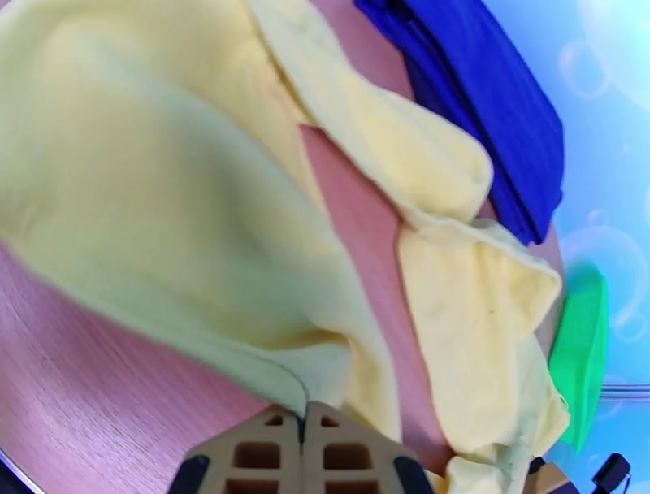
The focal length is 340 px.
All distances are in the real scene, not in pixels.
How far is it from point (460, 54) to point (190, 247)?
0.282 m

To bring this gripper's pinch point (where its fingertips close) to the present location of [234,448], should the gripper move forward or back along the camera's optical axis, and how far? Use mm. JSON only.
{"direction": "back", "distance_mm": 24}

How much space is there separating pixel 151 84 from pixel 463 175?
0.196m

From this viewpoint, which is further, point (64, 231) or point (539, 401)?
point (539, 401)

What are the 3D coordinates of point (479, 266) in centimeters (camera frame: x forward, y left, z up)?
(28.9, -16.3, -1.6)

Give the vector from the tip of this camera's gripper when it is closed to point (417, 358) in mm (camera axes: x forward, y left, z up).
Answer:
(159, -86, -37)

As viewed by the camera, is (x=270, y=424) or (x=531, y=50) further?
(x=531, y=50)

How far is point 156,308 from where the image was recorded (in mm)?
148

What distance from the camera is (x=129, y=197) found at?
14.3 centimetres

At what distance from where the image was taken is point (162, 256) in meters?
0.149

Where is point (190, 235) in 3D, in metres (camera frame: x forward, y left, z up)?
(0.155, 0.054, 0.007)

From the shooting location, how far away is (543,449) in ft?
1.341

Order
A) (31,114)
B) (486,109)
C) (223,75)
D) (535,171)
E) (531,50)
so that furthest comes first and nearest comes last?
(531,50), (535,171), (486,109), (223,75), (31,114)

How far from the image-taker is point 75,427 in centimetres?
12.4

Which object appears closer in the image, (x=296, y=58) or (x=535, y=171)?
(x=296, y=58)

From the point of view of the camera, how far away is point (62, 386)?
0.408 ft

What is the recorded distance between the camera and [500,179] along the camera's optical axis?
303 mm

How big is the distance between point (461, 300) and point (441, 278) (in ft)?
0.124

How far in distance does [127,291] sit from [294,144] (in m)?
0.124

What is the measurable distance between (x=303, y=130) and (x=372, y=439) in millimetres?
185

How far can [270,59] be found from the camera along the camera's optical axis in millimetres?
188

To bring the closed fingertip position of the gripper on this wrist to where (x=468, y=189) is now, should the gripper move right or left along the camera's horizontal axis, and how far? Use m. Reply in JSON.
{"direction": "right", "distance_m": 0.107}

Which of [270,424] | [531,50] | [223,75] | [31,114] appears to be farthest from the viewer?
[531,50]

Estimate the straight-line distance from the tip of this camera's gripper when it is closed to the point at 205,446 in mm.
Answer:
36

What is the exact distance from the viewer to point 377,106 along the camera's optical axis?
0.194 m

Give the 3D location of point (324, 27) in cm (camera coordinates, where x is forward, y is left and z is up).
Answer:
(21.3, -1.5, 16.6)

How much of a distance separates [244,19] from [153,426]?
0.801 ft
